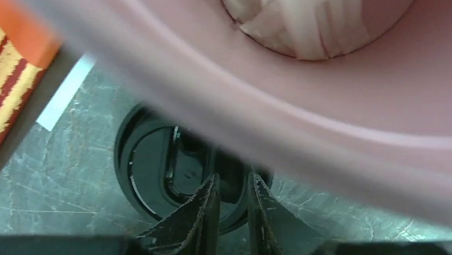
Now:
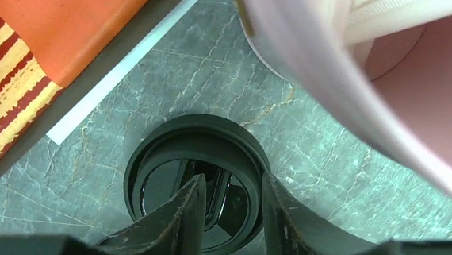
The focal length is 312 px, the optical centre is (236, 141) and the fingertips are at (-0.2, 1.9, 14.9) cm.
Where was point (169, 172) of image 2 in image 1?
[154, 146]
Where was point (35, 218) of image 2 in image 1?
[40, 208]
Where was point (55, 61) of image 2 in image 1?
[29, 43]
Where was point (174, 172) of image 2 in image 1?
[159, 145]
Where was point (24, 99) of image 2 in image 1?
[6, 85]
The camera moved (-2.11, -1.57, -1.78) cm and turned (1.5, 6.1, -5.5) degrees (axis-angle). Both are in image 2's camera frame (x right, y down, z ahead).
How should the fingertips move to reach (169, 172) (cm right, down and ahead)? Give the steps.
In image 1: (154, 146)
Lens distortion: small
With the camera's turn undone = (154, 146) rotated by (-1.5, -6.1, 5.5) degrees = (117, 145)
Shift in x = 117 - 169 = -52 px
Pixels from centre = 117 - 236 = -119 px
Depth = (focal length * move right - pixels from centre * move ahead) / shift = (312 * (-2.11) - (-119) * (-1.78)) / (-52) = (-658.32 - 211.82) / (-52) = -870.14 / (-52) = 16.7 cm
Right of the camera = (x - centre x) * depth / focal length = (169 - 236) * 16.7 / 312 = -3.6 cm
Down from the camera = (y - centre y) * depth / focal length = (172 - 141) * 16.7 / 312 = 1.7 cm
Offset = (right, down, depth) - fingertips = (-3.6, 1.7, 16.7) - (-0.2, 1.9, 14.9) = (-3.4, -0.2, 1.8) cm
Between the fingers? maybe
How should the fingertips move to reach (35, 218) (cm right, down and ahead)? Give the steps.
In image 1: (40, 208)
Lens distortion: small
With the camera's turn undone = (40, 208) rotated by (-1.5, -6.1, 5.5) degrees = (-18, 200)
Shift in x = -18 - 35 = -53 px
Pixels from centre = -18 - 236 = -254 px
Depth = (focal length * move right - pixels from centre * move ahead) / shift = (312 * (-2.11) - (-254) * (-1.78)) / (-53) = (-658.32 - 452.12) / (-53) = -1110.44 / (-53) = 21.0 cm
Right of the camera ~ -13.8 cm
Down from the camera ~ 5.2 cm
Offset = (right, down, depth) - fingertips = (-13.8, 5.2, 21.0) - (-0.2, 1.9, 14.9) = (-13.6, 3.3, 6.1) cm
Between the fingers? no
